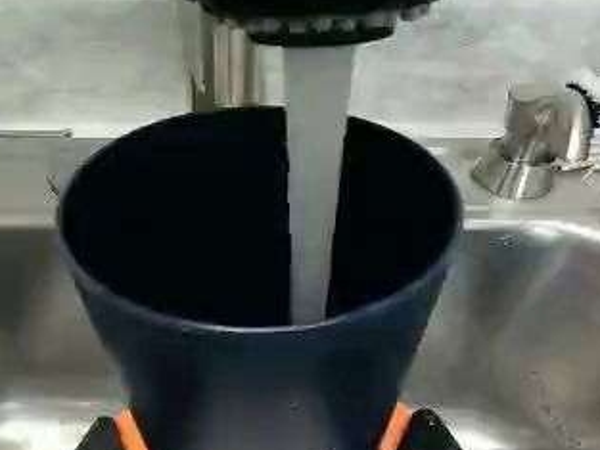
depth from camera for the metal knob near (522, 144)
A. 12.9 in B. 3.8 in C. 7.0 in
A
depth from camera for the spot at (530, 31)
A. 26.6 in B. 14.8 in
B
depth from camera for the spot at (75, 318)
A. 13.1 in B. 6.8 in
A
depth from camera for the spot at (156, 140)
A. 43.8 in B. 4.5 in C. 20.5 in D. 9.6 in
B
